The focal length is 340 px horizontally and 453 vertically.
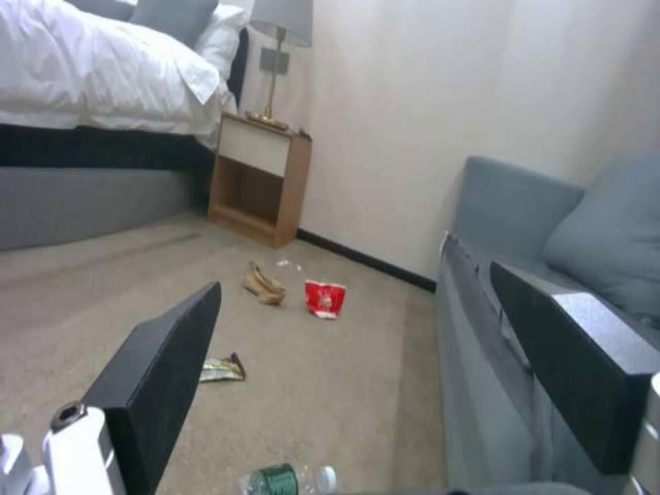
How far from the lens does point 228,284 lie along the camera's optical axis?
3.920ft

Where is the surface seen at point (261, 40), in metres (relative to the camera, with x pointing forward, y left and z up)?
(1.933, 0.392, 0.865)

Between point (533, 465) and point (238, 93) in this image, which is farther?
point (238, 93)

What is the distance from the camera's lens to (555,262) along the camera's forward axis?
1321mm

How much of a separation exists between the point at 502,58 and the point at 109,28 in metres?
1.66

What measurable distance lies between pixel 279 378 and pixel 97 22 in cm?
101.5

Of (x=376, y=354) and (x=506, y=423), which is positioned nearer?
(x=506, y=423)

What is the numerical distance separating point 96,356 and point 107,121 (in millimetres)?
687

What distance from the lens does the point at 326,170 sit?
6.308 ft

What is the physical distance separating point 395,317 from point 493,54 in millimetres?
1091

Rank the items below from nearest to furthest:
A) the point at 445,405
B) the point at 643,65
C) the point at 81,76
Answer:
the point at 445,405
the point at 81,76
the point at 643,65

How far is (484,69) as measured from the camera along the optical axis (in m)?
1.66

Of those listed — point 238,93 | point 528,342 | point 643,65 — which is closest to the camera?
point 528,342

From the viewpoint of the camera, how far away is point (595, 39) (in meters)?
1.53

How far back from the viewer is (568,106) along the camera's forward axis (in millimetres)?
1585

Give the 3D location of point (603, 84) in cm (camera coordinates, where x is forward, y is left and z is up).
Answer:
(153.9, -125.4, 54.3)

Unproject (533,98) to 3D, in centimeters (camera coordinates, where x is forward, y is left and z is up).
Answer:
(161.8, -98.0, 51.9)

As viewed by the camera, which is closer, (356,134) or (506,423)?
(506,423)

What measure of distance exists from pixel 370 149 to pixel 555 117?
892 millimetres

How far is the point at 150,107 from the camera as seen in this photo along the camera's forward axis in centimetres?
125.8

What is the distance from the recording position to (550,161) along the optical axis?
5.350ft

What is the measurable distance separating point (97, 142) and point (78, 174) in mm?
108

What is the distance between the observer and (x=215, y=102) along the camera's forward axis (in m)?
1.52
